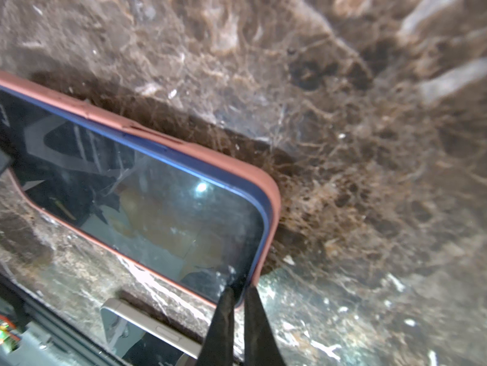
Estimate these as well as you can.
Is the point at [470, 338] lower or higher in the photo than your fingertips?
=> lower
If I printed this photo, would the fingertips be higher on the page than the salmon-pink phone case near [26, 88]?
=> no
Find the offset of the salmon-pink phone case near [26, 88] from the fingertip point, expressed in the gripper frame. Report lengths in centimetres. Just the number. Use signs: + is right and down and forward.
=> -8.5, -8.2, 2.9
